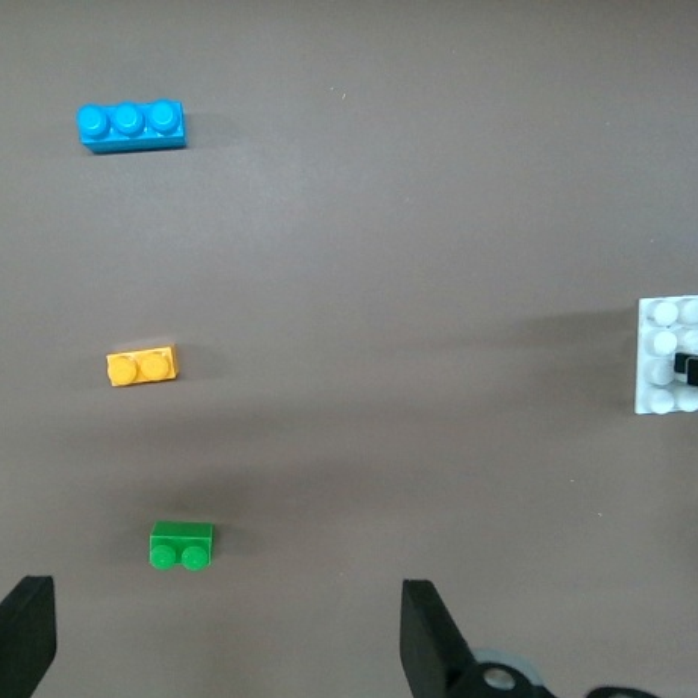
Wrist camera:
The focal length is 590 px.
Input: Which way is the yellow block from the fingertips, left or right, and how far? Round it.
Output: 10 cm to the left.
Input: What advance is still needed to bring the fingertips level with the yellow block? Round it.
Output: About 40 cm.
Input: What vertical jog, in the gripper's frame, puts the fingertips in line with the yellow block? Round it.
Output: 3 cm up.
